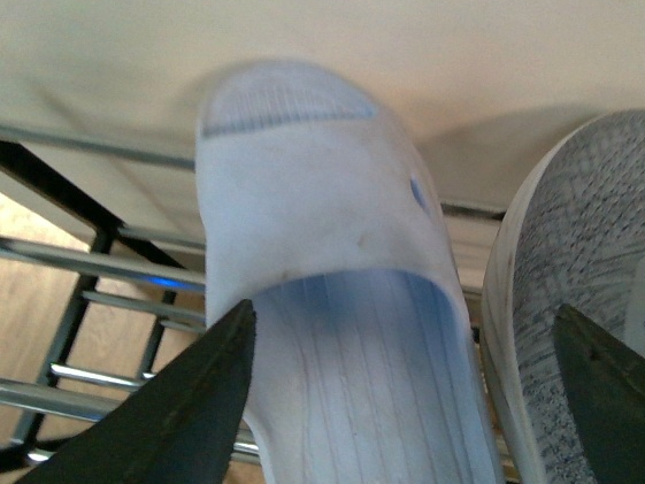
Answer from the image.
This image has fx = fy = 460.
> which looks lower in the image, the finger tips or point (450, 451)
point (450, 451)
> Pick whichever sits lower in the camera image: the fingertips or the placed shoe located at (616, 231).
the fingertips
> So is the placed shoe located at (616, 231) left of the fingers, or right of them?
right
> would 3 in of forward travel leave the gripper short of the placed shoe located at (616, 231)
no
